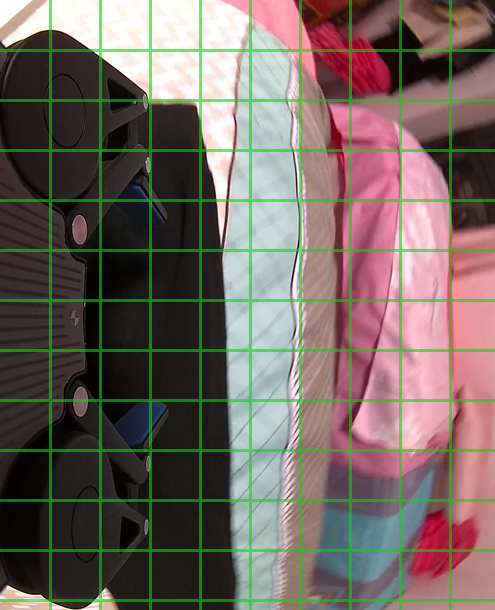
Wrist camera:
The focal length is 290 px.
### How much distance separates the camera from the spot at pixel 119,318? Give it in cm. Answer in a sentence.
The spot at pixel 119,318 sits about 17 cm away.

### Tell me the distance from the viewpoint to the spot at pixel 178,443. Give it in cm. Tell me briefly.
Close to 19 cm.

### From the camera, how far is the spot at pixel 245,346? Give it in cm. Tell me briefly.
Roughly 25 cm.

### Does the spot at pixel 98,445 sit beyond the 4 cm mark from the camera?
yes

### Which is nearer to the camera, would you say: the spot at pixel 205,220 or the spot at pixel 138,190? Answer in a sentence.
The spot at pixel 138,190 is nearer the lens.

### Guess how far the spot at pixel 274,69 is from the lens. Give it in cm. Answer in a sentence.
The camera is 31 cm from the spot at pixel 274,69.

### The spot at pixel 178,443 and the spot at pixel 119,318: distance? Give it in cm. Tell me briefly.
10 cm

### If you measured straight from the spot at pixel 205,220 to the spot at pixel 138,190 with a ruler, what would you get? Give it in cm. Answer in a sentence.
It comes to 12 cm.

